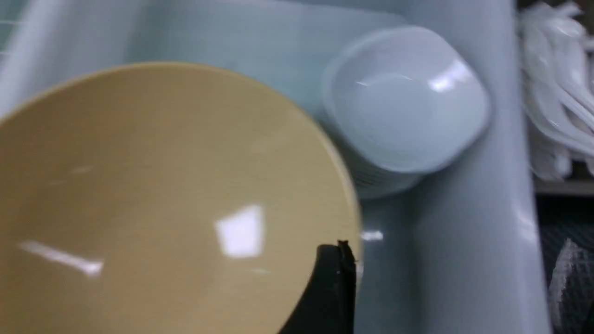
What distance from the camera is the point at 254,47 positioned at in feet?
1.619

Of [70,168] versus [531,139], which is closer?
[70,168]

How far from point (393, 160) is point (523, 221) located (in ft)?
0.348

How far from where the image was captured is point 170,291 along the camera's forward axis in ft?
0.934

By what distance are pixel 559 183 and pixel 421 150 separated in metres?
0.179

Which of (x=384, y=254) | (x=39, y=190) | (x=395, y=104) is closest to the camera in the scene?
(x=39, y=190)

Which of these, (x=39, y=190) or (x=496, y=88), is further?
(x=496, y=88)

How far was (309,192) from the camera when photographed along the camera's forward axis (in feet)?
0.889

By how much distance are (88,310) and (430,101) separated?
0.294m

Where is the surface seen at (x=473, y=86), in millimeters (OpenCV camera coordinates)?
(143, -71, 345)

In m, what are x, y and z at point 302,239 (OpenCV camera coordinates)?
(0.003, 0.044, 0.272)

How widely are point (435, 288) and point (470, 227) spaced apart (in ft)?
0.245

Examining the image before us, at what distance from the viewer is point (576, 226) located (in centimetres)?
49.3

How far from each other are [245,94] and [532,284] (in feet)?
0.782

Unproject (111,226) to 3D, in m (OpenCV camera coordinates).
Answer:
(-0.127, 0.037, 0.284)

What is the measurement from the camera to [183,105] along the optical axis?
0.272 meters

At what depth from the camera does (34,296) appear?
247mm

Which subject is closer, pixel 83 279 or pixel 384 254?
pixel 83 279

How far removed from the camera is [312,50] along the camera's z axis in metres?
0.504

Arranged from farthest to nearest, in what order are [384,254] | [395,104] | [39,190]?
1. [384,254]
2. [395,104]
3. [39,190]

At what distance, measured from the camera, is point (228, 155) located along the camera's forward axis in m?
0.290

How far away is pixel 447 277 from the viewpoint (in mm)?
379

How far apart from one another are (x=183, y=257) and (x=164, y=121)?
0.313ft
